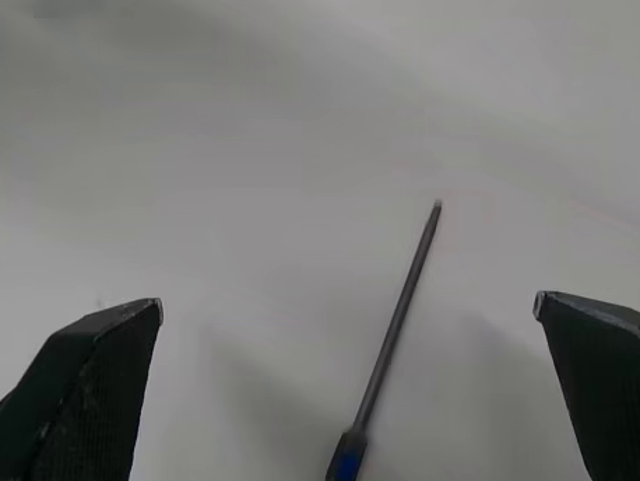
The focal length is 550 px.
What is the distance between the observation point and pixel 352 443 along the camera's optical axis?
0.14 metres

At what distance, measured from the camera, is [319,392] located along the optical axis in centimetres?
14.8

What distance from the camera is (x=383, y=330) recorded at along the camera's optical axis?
158 mm

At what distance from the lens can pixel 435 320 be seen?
0.16 meters

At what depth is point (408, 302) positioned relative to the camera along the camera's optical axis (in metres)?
0.16

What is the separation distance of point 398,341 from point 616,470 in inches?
3.26

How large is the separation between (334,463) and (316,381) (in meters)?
0.02

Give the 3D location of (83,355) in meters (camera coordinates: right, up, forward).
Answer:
(-0.030, -0.015, 0.069)

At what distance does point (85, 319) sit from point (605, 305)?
0.274 feet

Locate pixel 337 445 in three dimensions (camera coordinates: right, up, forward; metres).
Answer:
(0.005, -0.053, 0.141)

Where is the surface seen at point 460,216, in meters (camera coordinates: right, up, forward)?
(0.045, 0.008, 0.178)

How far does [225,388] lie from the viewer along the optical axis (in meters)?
0.14

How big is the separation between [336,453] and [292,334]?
0.111 feet

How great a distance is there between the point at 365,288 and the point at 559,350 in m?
0.07

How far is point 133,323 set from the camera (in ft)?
0.28

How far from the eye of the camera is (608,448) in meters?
0.08

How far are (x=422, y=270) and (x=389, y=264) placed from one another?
0.01 metres

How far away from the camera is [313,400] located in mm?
146
